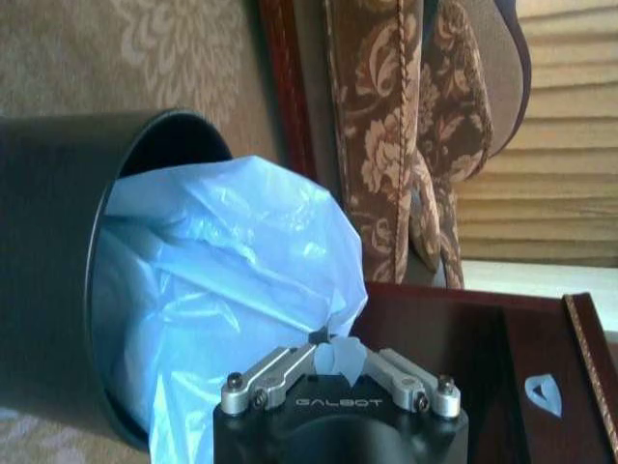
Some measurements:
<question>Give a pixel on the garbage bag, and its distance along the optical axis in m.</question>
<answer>[226, 280], 0.238 meters</answer>
